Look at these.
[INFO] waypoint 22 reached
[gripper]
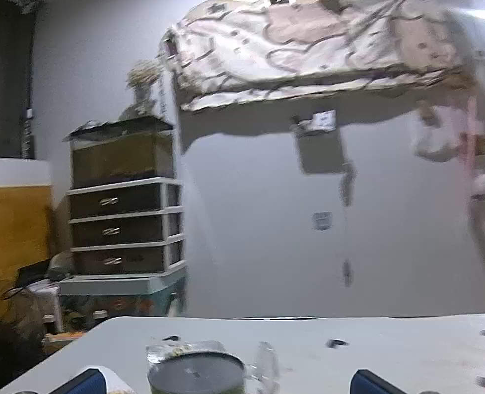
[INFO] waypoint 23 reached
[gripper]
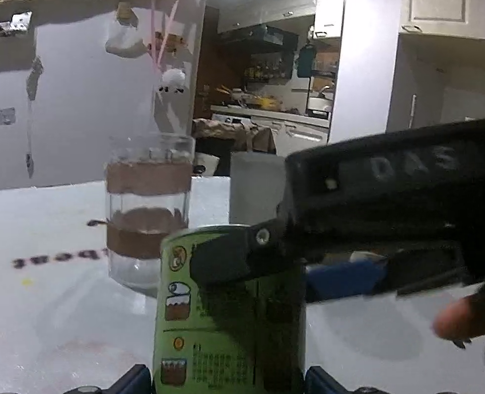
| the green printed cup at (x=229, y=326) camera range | 0.13 m. |
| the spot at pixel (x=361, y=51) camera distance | 1.95 m. |
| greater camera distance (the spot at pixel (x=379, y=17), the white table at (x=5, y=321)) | The spot at pixel (x=379, y=17). |
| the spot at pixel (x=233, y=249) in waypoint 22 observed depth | 1.24 m. |
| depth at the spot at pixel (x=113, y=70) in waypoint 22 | 1.32 m. |
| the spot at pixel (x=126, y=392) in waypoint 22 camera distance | 0.26 m. |
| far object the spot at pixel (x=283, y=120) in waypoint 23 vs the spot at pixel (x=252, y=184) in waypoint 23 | The spot at pixel (x=283, y=120) in waypoint 23. |
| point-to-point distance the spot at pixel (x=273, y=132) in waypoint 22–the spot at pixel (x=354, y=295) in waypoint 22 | 0.60 m. |
